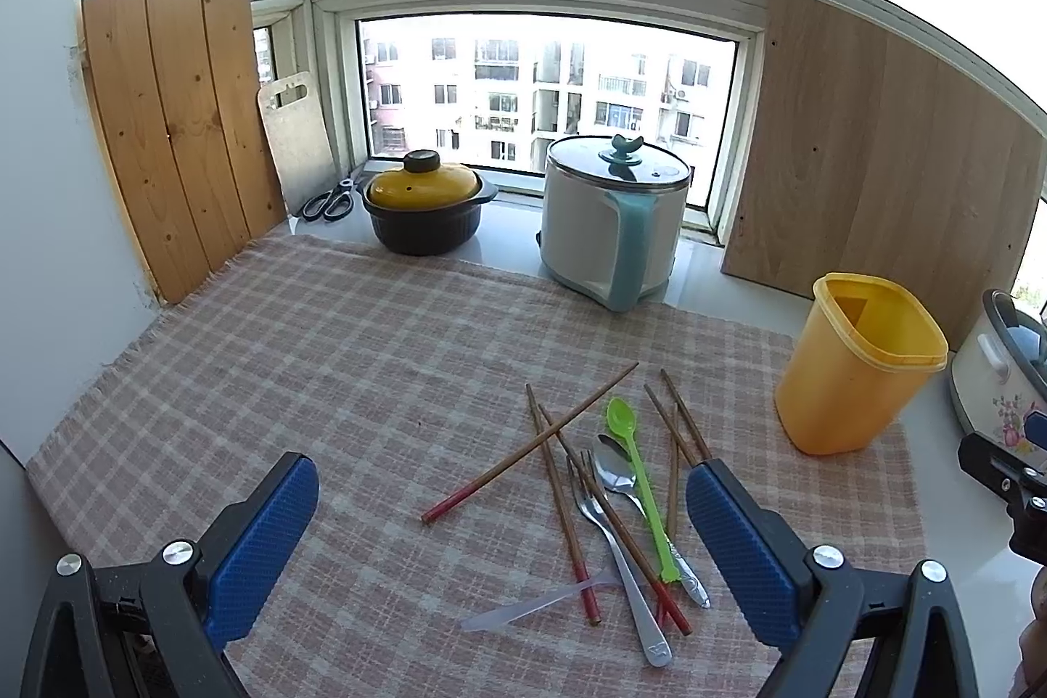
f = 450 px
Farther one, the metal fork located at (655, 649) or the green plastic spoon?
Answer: the green plastic spoon
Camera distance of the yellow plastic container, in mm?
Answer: roughly 275 mm
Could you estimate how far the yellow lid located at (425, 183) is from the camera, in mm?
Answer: roughly 538 mm
